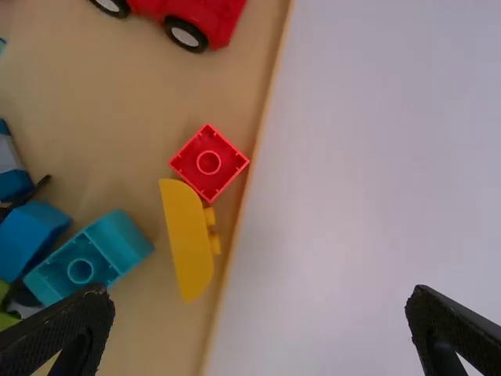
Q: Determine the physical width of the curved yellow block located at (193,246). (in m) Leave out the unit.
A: 0.021
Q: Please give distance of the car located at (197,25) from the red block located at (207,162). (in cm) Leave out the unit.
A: 7.5
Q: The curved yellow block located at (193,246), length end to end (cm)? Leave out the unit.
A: 5.6
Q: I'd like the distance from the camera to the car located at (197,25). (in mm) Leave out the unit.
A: 166
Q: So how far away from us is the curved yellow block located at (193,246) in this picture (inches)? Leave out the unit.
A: 6.2
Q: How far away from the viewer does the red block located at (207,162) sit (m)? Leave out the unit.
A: 0.171
